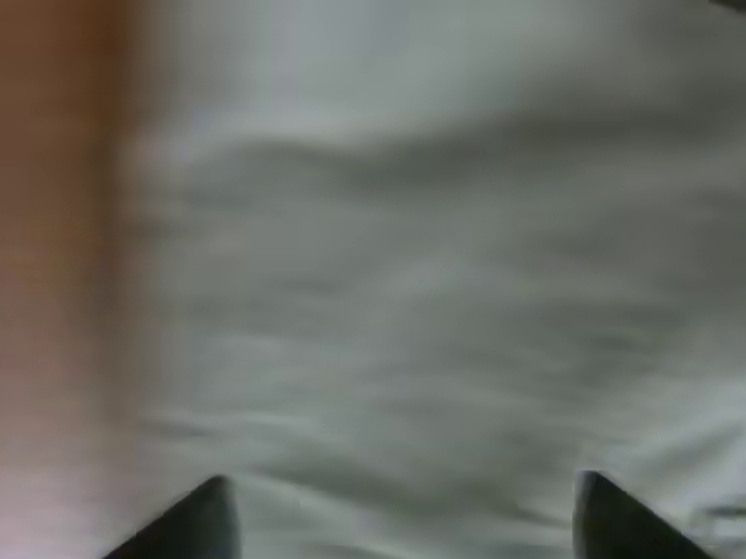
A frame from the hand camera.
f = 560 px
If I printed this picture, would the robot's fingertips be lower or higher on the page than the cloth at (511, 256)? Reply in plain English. The robot's fingertips are lower in the picture.
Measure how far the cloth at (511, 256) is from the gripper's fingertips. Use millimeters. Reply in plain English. The gap is 123 mm.
